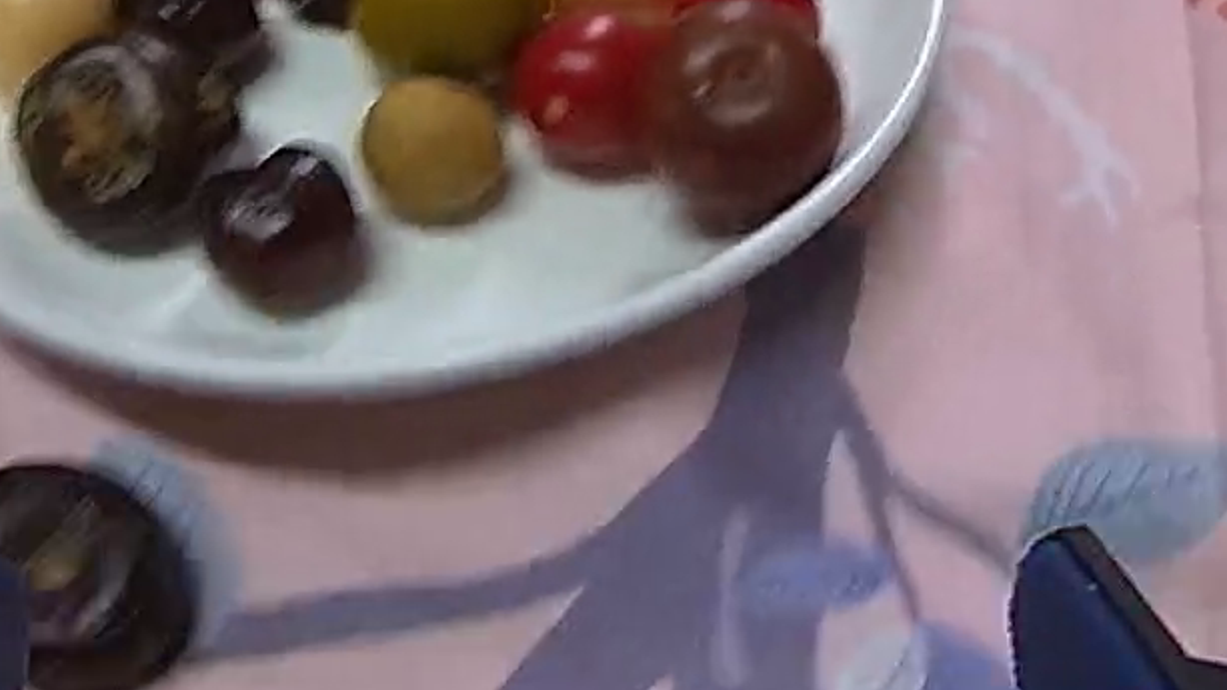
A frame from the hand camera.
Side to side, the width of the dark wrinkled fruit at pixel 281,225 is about 29 millimeters.
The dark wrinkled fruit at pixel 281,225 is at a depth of 227 millimeters.
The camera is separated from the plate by 241 millimeters.
